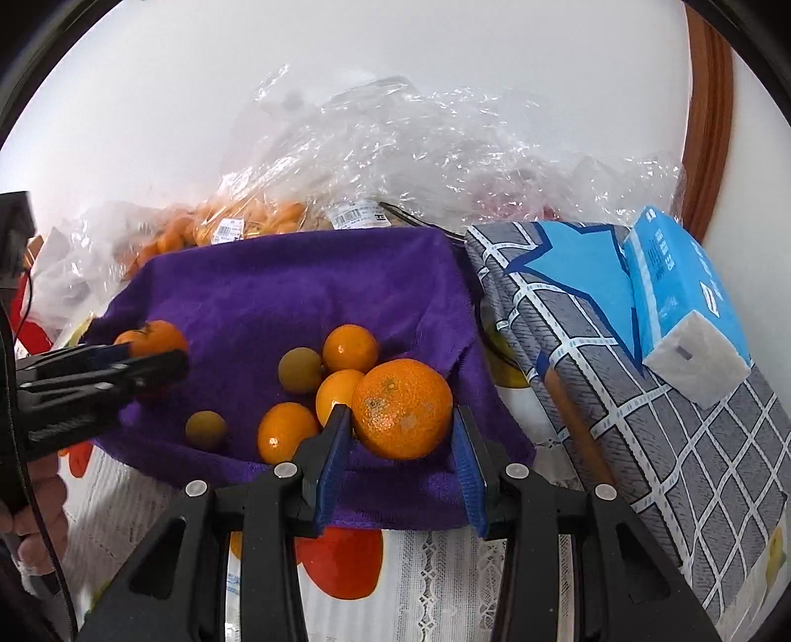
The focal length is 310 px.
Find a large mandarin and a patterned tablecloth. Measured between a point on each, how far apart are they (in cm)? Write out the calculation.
Large mandarin: pixel (402, 408), depth ≈ 10.6 cm
Patterned tablecloth: pixel (435, 568), depth ≈ 11.0 cm
Offset in the image plane ≈ 8.4 cm
Depth offset = 11.0 - 10.6 = 0.4 cm
Distance = √(offset in the image plane² + depth offset²) = √(8.4² + 0.4²) = 8.4 cm
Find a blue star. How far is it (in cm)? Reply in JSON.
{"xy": [582, 261], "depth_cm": 19.9}
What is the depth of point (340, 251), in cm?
25.6
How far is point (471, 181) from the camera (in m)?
0.293
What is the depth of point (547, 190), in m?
0.281
